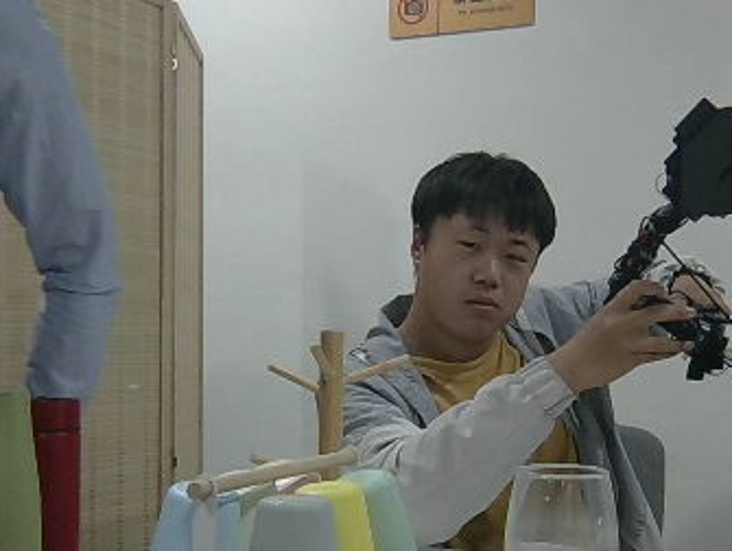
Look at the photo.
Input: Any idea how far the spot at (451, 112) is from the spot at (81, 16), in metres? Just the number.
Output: 1.057
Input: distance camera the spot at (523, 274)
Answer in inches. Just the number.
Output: 49.3
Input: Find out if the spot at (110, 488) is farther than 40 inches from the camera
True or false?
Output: true
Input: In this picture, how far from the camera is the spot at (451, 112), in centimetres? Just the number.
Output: 265.7
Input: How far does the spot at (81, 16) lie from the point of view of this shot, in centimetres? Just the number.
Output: 188.2
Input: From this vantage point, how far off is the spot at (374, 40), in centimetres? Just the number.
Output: 276.3
